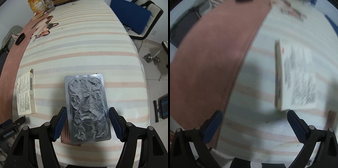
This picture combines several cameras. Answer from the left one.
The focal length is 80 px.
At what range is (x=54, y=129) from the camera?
0.221ft

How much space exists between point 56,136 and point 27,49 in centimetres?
39.5

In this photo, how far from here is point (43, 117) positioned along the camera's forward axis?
0.532 feet

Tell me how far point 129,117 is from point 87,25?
1.055 ft

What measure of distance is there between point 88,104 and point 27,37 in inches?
19.97

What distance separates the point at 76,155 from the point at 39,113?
0.445 ft

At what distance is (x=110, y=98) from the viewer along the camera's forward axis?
14.8 centimetres

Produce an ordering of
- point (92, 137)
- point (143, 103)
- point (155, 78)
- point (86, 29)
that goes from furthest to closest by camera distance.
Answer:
point (155, 78) → point (86, 29) → point (143, 103) → point (92, 137)

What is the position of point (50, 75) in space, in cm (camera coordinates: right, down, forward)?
(-8.8, -2.4, 19.8)

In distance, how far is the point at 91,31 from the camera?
228mm

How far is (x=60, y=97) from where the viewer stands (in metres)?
0.17

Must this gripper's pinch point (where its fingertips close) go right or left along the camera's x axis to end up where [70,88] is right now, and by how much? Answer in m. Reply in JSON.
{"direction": "left", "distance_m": 0.031}

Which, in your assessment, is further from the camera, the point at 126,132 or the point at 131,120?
the point at 131,120

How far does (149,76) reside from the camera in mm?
871

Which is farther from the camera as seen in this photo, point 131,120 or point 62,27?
point 62,27

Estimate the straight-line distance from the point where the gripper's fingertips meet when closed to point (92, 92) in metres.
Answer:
0.03

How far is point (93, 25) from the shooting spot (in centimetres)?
24.0

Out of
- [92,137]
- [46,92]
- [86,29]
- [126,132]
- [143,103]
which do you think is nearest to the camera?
[126,132]

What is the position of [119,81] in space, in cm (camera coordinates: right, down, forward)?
(7.3, -0.6, 15.3)

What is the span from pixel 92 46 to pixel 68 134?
0.734 ft

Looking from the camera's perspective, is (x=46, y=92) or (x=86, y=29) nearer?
(x=46, y=92)

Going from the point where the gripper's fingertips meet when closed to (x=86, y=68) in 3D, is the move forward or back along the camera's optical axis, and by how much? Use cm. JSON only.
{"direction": "forward", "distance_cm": 5.3}

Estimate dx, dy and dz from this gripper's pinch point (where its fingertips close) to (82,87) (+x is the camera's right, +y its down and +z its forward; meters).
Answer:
(-0.010, -0.037, 0.007)

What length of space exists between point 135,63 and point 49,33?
1.139 feet

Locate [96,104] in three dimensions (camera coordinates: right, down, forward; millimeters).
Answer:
(20, 33, 123)

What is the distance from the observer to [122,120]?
78mm

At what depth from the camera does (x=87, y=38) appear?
0.716 ft
